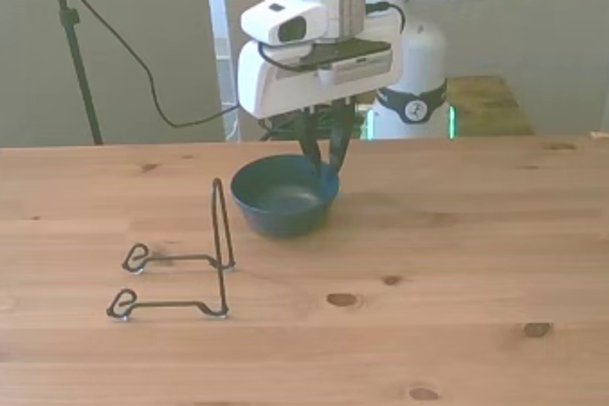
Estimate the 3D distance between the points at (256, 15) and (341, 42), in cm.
9.3
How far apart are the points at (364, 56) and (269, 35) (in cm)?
13.8
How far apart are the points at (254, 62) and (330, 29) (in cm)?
8.3
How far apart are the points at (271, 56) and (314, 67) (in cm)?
6.4
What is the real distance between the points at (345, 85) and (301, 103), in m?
0.06
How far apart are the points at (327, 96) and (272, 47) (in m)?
0.10
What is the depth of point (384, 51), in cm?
79.4
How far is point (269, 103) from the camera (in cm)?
74.1
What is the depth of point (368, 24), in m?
0.77
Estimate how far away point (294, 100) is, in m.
0.76
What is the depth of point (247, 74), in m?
0.72
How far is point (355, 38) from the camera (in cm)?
76.4
